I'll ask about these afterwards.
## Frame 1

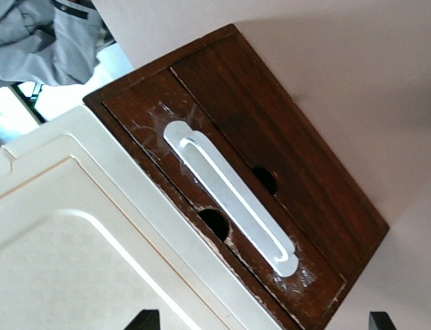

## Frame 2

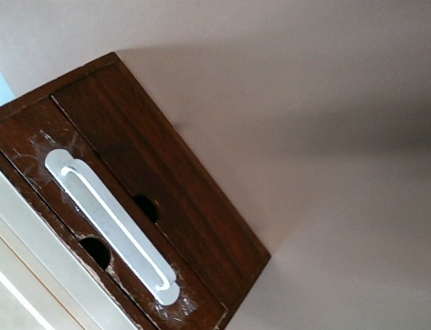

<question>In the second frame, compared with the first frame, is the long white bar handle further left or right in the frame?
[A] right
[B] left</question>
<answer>[B] left</answer>
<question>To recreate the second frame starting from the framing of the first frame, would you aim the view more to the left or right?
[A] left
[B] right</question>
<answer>[B] right</answer>
